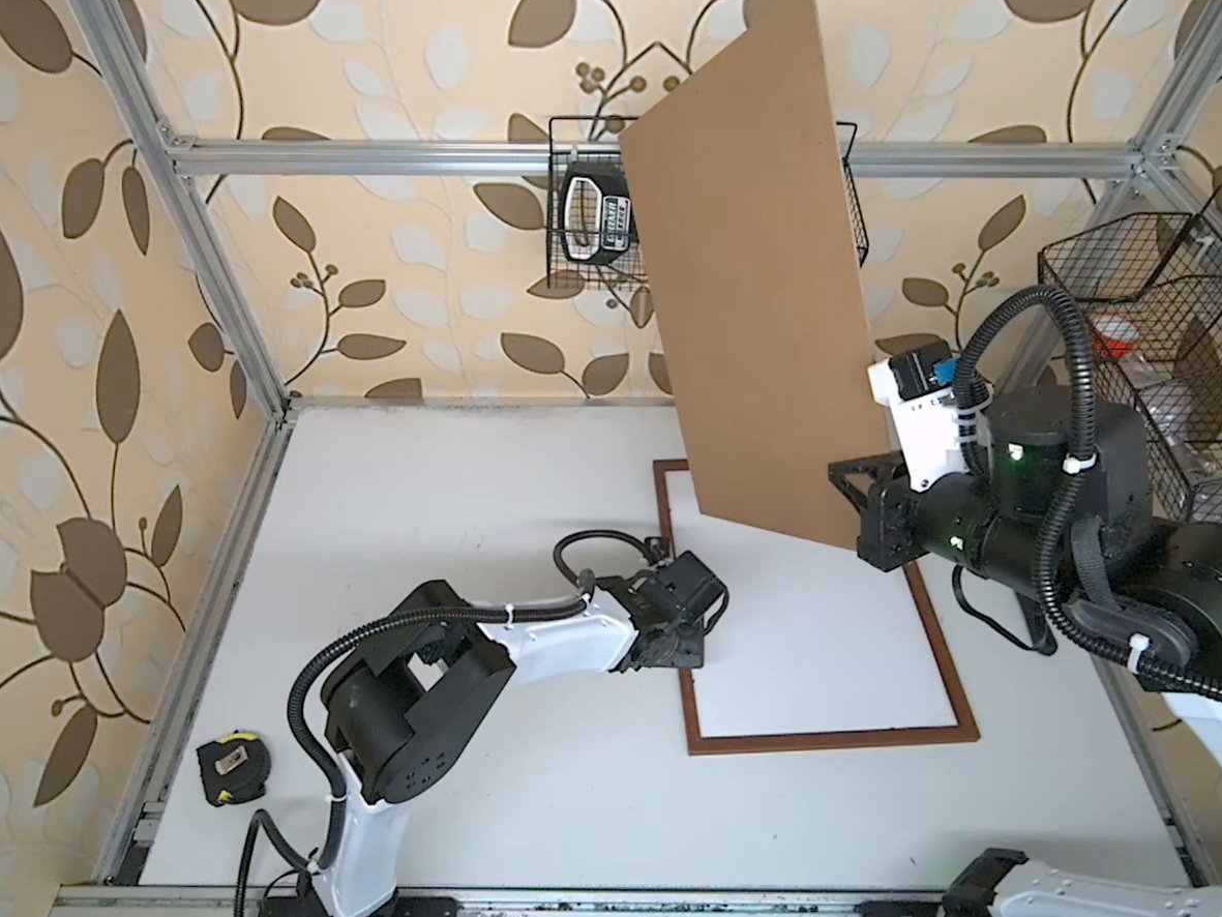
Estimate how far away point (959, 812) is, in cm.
88.4
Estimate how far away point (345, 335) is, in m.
1.170
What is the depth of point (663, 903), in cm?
78.6
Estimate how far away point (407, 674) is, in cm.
55.8
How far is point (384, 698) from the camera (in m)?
0.522
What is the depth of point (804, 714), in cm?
89.4
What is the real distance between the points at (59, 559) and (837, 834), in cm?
87.7
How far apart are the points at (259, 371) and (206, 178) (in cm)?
31.0
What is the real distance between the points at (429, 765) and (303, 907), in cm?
28.3
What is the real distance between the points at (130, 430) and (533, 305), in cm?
54.4
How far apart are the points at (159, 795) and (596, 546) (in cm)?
57.6
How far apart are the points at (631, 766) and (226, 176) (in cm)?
88.6
